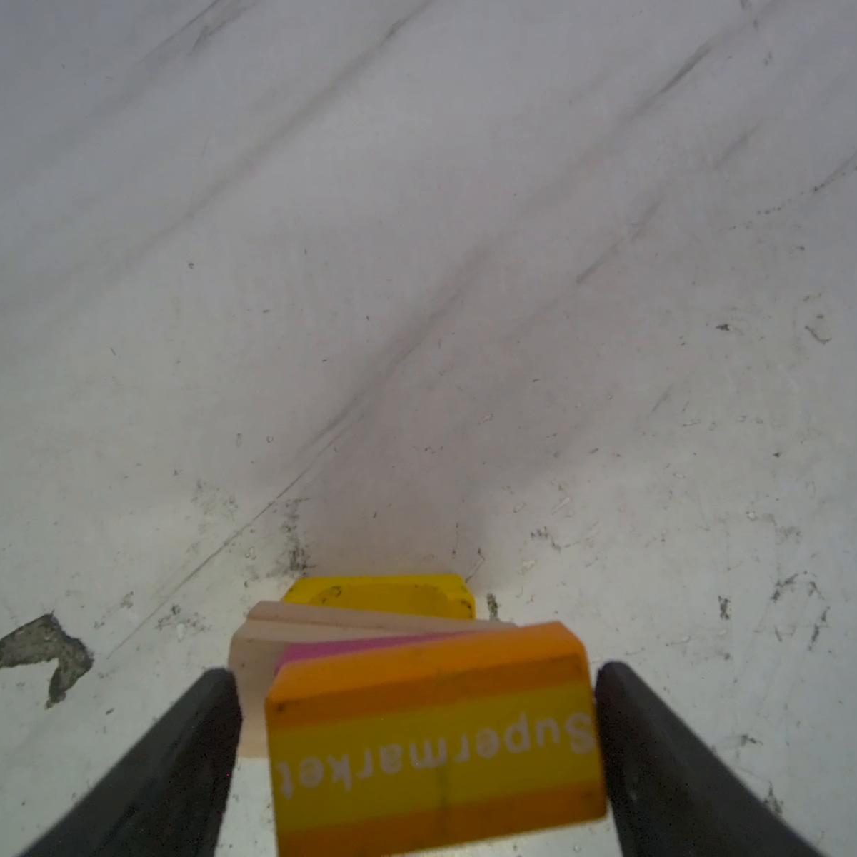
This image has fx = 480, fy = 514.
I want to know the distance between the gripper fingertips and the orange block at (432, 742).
0.013 metres.
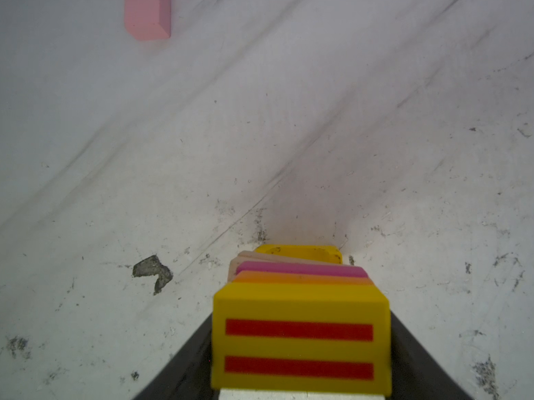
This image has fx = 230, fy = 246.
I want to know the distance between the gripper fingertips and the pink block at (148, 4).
0.236 metres.
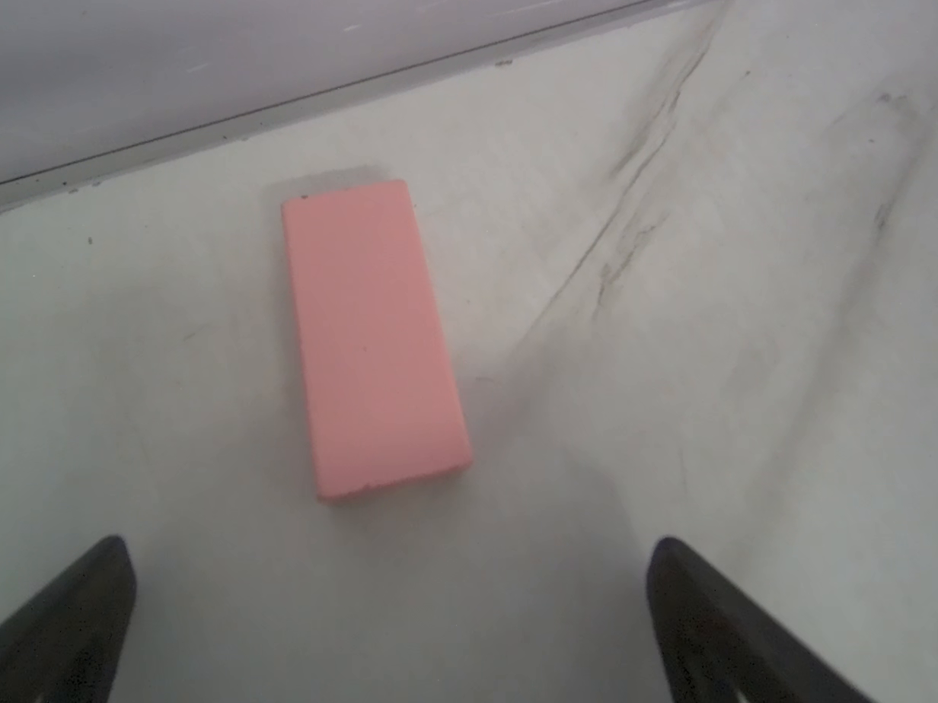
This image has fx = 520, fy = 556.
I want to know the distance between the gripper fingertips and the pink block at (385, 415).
0.027 metres.
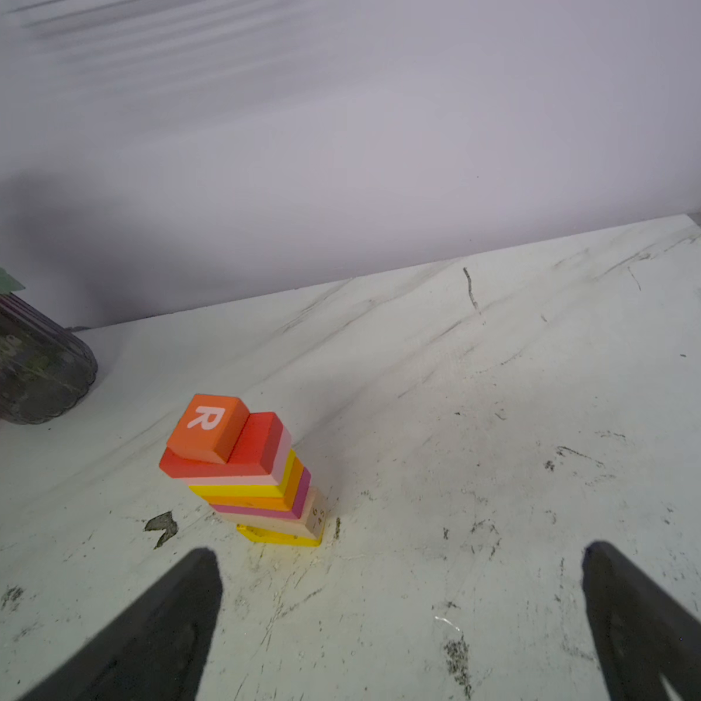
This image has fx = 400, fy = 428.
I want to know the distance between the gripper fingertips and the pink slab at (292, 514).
0.178 metres.
